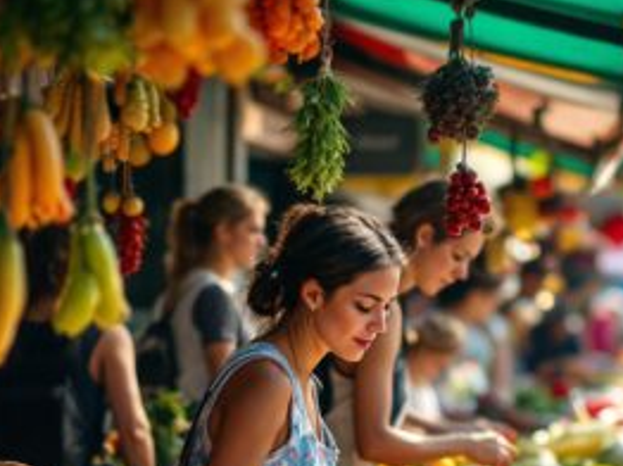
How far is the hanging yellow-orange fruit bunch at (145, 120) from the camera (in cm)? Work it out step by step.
Edges: (136, 73), (136, 168)
Real size ≈ 28.1 cm
Size in pixels = 168 − 73 = 95 px
Focal length ≈ 1700 px
Depth = focal length × real size ÷ size in pixels = 1700 × 28.1 ÷ 95 = 502.8 cm
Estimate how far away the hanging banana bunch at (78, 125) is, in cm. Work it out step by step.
Edges: (67, 70), (79, 179)
Real size ≈ 23.9 cm
Size in pixels = √((79 − 67)² + (179 − 70)²) = 110 px
Depth = focal length × real size ÷ size in pixels = 1700 × 23.9 ÷ 110 = 369.4 cm
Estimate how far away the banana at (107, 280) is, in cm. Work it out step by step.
Edges: (95, 219), (113, 326)
Real size ≈ 21.6 cm
Size in pixels = √((113 − 95)² + (326 − 219)²) = 109 px
Depth = focal length × real size ÷ size in pixels = 1700 × 21.6 ÷ 109 = 336.9 cm
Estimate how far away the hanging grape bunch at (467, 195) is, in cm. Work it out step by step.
Edges: (464, 162), (457, 237)
Real size ≈ 25.2 cm
Size in pixels = √((464 − 457)² + (237 − 162)²) = 75 px
Depth = focal length × real size ÷ size in pixels = 1700 × 25.2 ÷ 75 = 571.2 cm
